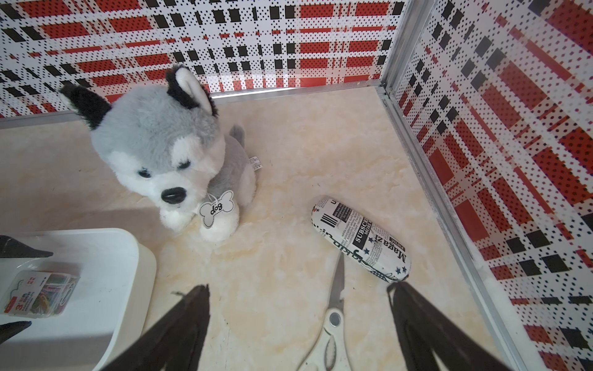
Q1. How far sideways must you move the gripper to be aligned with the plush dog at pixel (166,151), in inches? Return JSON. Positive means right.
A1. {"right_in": -5}

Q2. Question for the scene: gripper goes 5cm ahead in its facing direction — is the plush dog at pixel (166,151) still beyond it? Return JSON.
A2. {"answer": true}

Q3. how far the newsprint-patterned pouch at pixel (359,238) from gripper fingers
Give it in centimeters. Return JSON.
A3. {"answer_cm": 23}

